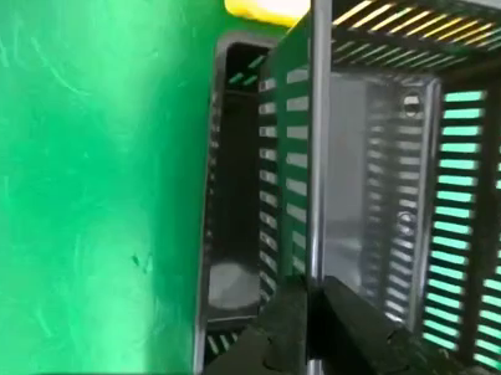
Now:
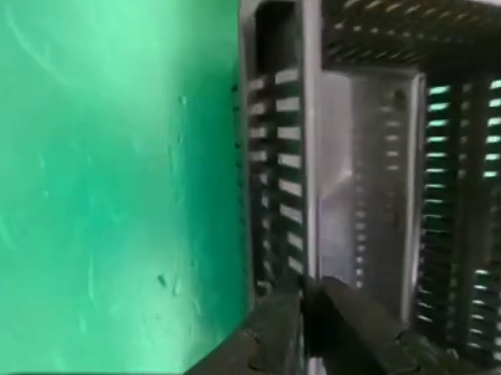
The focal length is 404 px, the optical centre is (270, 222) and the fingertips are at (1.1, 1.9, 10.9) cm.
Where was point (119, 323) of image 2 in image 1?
[96, 292]
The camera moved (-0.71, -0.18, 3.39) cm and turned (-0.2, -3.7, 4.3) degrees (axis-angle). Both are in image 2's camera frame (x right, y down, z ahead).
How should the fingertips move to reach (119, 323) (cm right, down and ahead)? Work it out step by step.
Same point in image 1: (96, 292)
Lens distortion: small
Without the rotation = (96, 292) rotated by (0.2, 3.7, -4.3) degrees = (132, 300)
Disparity in y = 300 - 323 = -23 px
Pixels from centre = 300 - 222 = 78 px
Depth = (focal length * move down - pixels from centre * move ahead) / disparity = (404 * (-0.18) - 78 * 3.39) / (-23) = (-72.72 - 264.42) / (-23) = -337.14 / (-23) = 14.7 cm
Right of the camera = (x - centre x) * depth / focal length = (119 - 270) * 14.7 / 404 = -5.5 cm
Down from the camera = (y - centre y) * depth / focal length = (323 - 222) * 14.7 / 404 = 3.7 cm
From the fingertips = (right, down, depth) - fingertips = (-5.5, 3.7, 14.7) - (1.1, 1.9, 10.9) = (-6.6, 1.8, 3.8) cm
Would the fingertips close on that exact spot? no
